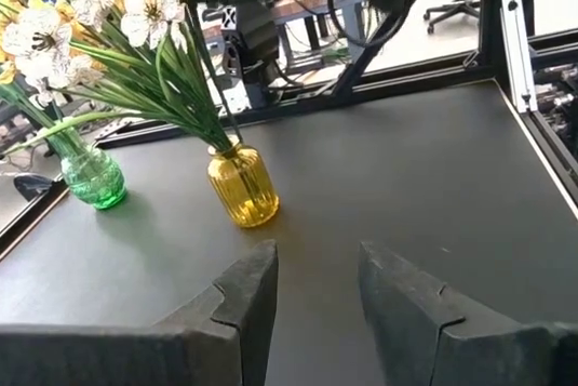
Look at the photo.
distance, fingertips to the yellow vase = 27.0 cm
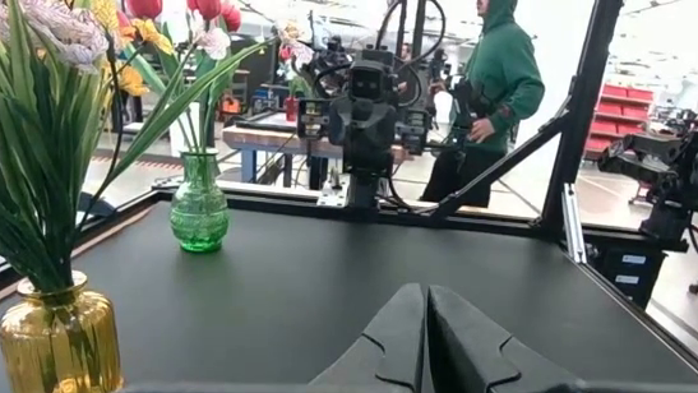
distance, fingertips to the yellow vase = 27.5 cm
